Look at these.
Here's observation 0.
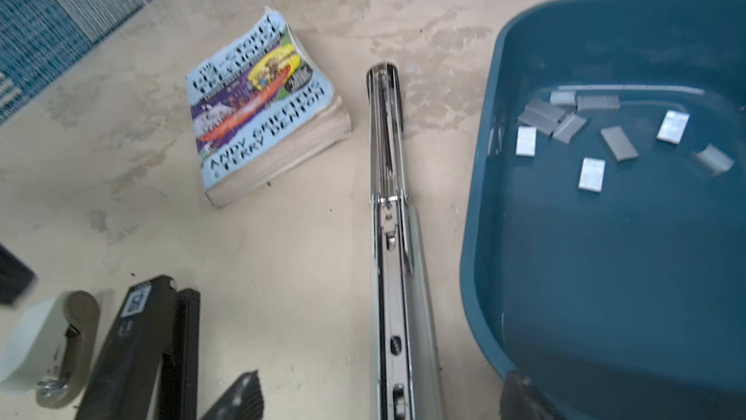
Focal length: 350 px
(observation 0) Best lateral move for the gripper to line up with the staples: right.
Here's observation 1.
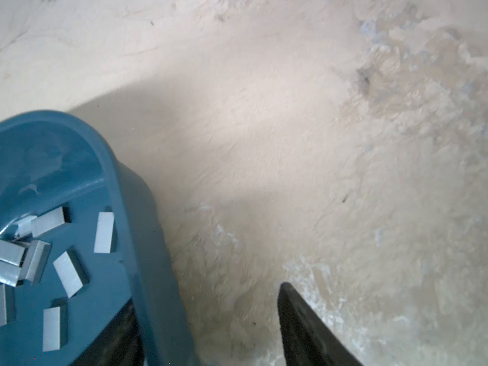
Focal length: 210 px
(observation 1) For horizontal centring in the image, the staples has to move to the right.
